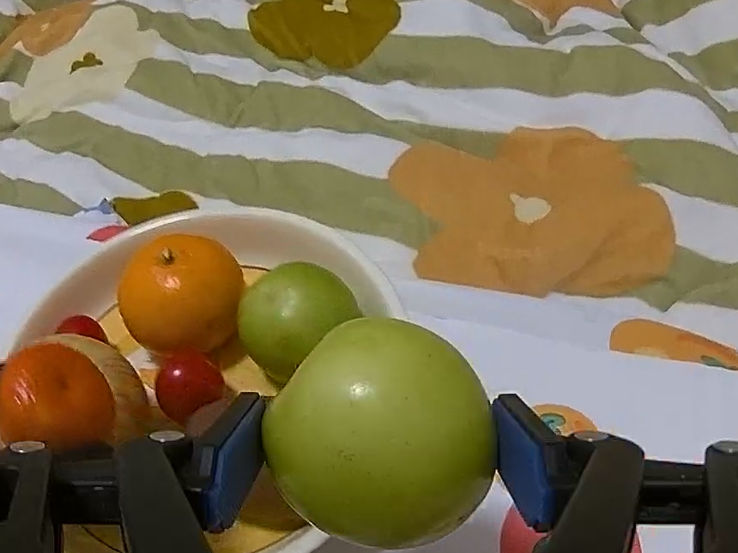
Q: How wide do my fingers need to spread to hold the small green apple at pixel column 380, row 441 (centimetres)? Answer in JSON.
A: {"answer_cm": 4.6}
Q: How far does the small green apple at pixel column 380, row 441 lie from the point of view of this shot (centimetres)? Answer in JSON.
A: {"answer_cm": 11.5}
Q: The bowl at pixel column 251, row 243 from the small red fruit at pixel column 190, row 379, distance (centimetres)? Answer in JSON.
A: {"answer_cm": 9.3}
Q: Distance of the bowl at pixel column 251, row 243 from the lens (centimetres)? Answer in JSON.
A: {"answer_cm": 32.9}
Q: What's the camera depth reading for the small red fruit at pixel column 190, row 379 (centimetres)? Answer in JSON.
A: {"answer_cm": 25.8}
